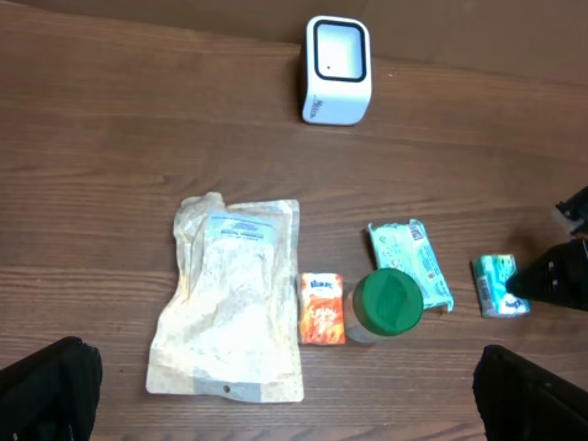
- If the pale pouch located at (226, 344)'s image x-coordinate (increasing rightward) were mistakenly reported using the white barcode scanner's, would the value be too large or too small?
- Too large.
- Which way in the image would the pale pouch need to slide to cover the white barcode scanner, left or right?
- Right.
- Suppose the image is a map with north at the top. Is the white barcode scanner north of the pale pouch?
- Yes.
